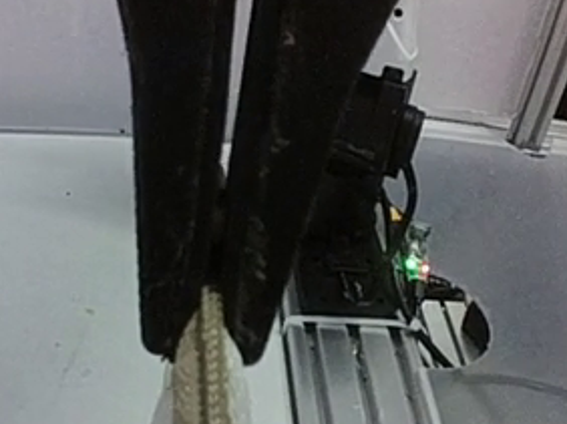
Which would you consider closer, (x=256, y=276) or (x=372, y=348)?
(x=256, y=276)

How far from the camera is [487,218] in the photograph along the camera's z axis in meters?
0.59

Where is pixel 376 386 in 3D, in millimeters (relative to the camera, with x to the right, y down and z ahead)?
(60, 108, 417)

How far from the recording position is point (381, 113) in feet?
1.40

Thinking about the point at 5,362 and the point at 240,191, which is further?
the point at 5,362

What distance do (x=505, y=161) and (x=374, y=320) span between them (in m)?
0.31

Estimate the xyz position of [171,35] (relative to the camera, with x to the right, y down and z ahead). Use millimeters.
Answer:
(-11, -18, 69)

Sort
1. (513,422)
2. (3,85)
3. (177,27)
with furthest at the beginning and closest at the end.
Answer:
(3,85) > (513,422) > (177,27)

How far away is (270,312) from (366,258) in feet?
1.39

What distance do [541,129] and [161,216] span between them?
0.69 metres

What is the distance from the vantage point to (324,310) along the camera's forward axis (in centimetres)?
45.3

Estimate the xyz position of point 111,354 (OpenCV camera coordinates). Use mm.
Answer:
(-108, 90, 416)

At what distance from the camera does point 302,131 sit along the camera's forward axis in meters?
0.07

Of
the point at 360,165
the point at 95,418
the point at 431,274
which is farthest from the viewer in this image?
the point at 431,274

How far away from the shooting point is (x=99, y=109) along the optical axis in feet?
2.12

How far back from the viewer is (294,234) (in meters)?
0.08

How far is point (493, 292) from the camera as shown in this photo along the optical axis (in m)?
0.51

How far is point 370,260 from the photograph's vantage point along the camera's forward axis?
49.5cm

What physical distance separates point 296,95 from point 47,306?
0.41 meters

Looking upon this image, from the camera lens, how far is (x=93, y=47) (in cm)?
60.7

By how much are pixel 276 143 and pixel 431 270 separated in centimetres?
46.5

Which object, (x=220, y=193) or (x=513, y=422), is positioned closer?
(x=220, y=193)
